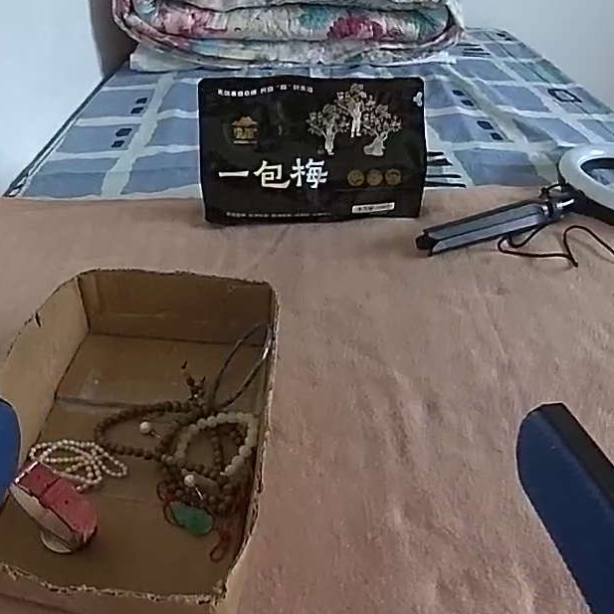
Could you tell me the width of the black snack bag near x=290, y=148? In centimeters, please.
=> 14.8 cm
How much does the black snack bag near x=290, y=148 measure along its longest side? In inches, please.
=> 9.3 in
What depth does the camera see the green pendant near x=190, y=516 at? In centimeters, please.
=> 33.6 cm
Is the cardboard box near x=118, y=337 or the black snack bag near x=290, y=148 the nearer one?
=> the cardboard box
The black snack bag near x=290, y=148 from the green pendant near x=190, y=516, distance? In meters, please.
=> 0.394 m
